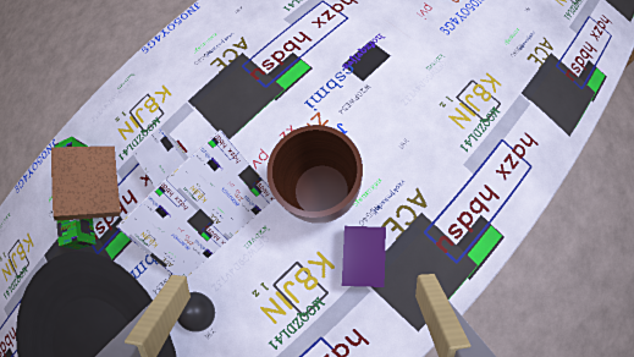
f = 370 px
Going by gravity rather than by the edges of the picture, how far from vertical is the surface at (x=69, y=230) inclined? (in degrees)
approximately 90 deg

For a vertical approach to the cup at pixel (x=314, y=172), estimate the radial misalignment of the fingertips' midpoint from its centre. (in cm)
approximately 9 centimetres

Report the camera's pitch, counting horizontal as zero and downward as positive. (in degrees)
approximately 73 deg

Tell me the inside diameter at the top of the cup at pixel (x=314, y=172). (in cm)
approximately 7 centimetres

